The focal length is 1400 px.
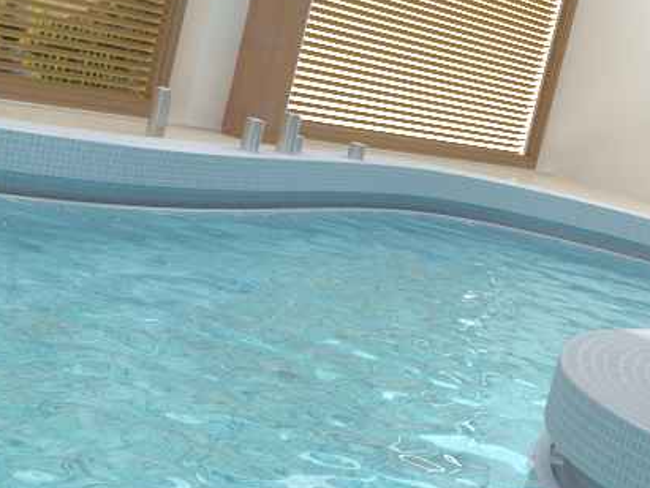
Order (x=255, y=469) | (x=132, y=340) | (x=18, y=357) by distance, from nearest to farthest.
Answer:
1. (x=255, y=469)
2. (x=18, y=357)
3. (x=132, y=340)

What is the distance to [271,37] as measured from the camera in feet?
32.3

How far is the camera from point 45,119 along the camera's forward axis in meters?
8.34

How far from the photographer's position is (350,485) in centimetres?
378

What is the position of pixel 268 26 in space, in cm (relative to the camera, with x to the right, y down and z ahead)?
(-39, -153, 987)

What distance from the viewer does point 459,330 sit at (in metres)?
6.26

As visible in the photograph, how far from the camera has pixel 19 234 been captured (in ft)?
20.1

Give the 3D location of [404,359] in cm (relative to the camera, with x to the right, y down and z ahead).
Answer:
(31, 45, 544)

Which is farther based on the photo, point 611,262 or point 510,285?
point 611,262

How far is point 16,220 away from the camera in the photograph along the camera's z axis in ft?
21.1

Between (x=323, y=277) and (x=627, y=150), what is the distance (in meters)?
7.45

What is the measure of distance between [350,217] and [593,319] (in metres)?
2.29

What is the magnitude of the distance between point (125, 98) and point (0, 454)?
642 centimetres

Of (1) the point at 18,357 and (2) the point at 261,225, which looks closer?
(1) the point at 18,357

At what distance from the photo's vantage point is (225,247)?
7.00 m

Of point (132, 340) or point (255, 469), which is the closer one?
point (255, 469)

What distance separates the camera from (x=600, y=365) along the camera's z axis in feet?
14.5

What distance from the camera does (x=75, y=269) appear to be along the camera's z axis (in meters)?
5.69

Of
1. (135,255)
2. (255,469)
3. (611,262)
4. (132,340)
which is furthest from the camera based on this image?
(611,262)

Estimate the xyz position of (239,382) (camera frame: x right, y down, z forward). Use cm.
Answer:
(-27, 45, 456)

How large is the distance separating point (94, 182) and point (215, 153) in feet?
2.66

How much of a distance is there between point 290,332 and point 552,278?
11.5ft

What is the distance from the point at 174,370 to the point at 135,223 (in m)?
2.63
